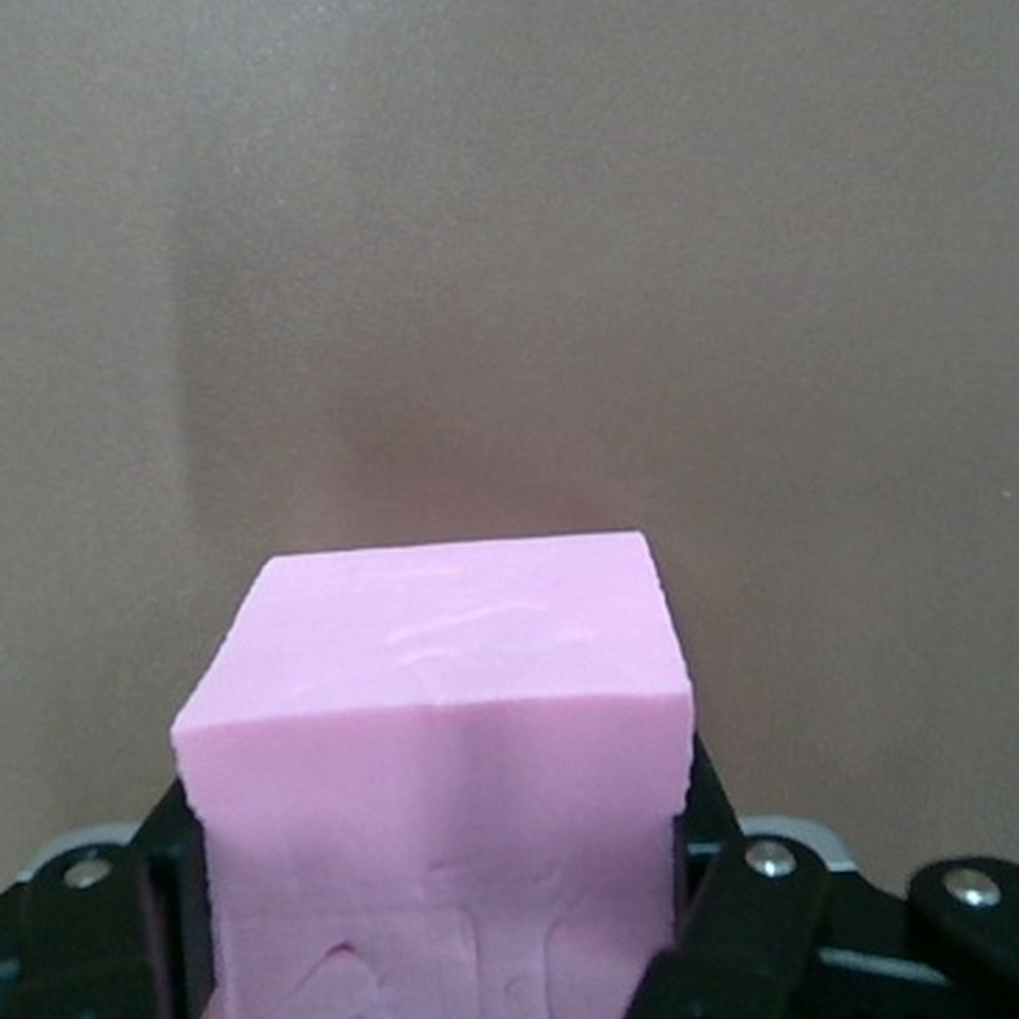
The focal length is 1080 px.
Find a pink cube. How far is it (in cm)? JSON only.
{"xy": [438, 736], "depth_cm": 11.9}
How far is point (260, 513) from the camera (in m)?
0.179
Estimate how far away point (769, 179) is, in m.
0.171
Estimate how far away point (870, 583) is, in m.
0.182
